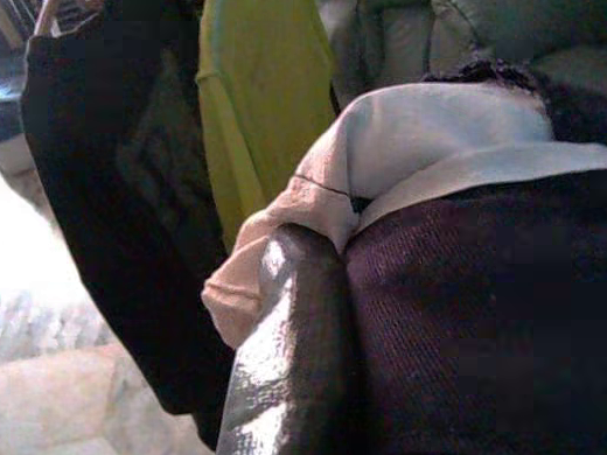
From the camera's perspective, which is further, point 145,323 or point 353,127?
point 145,323

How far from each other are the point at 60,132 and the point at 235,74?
141 millimetres

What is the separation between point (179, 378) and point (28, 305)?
0.800m

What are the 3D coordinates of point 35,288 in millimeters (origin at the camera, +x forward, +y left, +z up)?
(1139, 649, -149)

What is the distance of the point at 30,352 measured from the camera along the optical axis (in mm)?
1009

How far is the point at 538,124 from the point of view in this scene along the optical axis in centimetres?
8.5

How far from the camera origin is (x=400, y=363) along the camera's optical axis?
59 millimetres

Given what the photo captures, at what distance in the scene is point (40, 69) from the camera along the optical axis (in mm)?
329

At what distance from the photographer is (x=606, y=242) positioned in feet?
0.212

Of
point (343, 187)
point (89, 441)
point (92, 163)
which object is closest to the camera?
point (343, 187)

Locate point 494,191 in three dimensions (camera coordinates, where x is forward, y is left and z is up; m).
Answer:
(0.074, -0.030, 0.006)

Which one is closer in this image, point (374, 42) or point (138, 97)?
point (138, 97)

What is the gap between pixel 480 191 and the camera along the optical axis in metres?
0.075

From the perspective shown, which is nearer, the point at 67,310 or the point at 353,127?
the point at 353,127

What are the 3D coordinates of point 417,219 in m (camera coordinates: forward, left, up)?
(0.076, -0.018, 0.001)

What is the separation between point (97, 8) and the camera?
402 millimetres

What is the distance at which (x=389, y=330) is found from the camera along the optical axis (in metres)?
0.063

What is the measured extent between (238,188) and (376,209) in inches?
12.99

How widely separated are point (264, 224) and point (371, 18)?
3.028 ft

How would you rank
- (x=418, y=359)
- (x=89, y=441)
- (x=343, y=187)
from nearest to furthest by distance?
1. (x=418, y=359)
2. (x=343, y=187)
3. (x=89, y=441)

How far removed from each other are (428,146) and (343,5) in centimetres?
99.4

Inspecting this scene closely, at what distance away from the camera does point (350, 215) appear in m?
0.087
